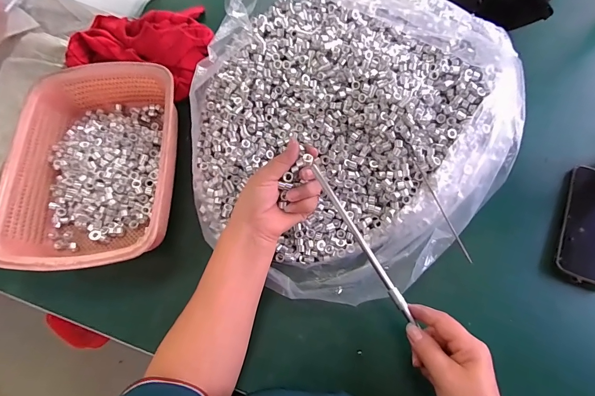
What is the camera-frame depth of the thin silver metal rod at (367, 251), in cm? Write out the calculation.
Edges: (310, 166), (415, 324)
True size parallel to the image plane ≈ 21.4 cm
Size in the image = sqrt((415 - 310)^2 + (324 - 166)^2) = 190 px
Focal length ≈ 340 px
Distance from the camera = focal length * true size / size in the image = 340 * 21.4 / 190 = 38.3 cm
